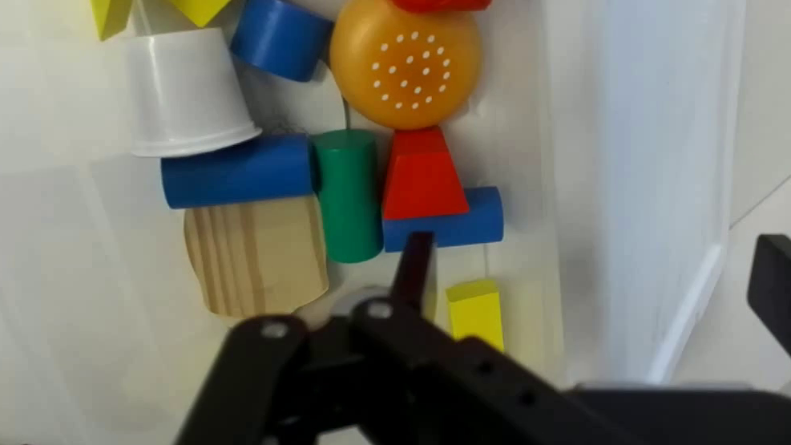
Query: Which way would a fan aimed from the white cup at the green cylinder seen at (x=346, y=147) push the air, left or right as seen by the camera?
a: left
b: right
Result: b
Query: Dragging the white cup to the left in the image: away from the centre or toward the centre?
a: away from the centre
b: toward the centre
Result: a
